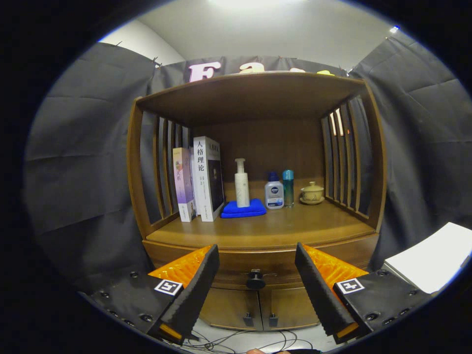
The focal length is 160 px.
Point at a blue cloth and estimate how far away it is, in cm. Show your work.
Position in the image: (232, 212)
Endpoints: (222, 210), (263, 206)
Apparent span = sqrt((263 - 222)^2 + (210 - 206)^2) = 41 px
True span ≈ 12.2 cm
Depth = focal length * true span / apparent span = 160 * 12.2 / 41 = 47.6 cm
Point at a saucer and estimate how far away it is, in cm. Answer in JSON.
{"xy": [307, 202], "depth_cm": 52.9}
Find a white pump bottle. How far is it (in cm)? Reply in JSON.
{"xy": [241, 182], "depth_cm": 50.6}
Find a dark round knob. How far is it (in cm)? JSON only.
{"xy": [256, 283], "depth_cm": 23.9}
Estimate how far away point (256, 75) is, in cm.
25.1
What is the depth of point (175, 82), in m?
0.93
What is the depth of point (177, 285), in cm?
6.3
